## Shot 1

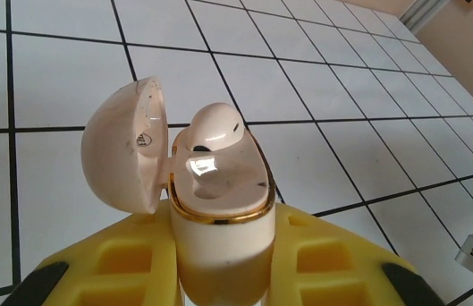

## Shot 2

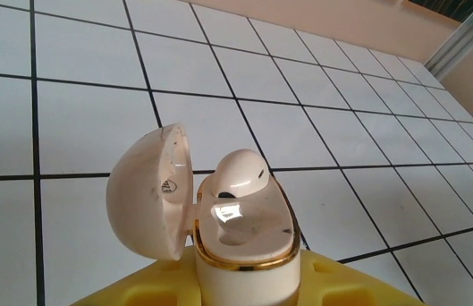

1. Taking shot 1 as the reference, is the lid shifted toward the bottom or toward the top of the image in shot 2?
toward the bottom
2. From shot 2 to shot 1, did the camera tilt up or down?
down
